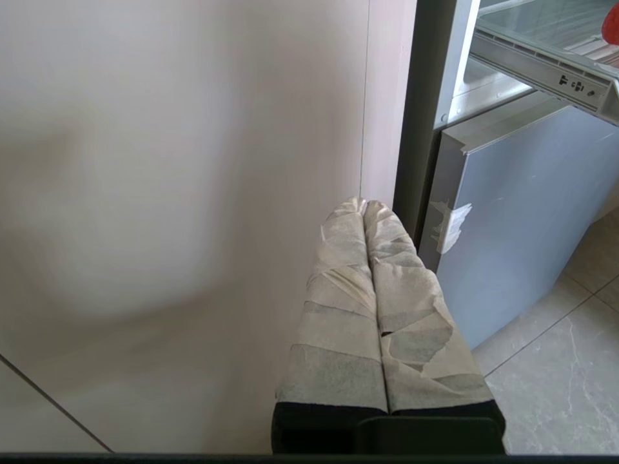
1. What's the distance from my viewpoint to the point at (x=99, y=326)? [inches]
18.8 inches
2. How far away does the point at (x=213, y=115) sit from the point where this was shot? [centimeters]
40.0 centimeters
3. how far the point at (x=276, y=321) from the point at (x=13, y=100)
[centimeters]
46.2 centimeters
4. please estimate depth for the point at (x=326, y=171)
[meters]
0.533 meters
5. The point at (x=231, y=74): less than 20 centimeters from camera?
no
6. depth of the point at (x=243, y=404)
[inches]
30.8 inches
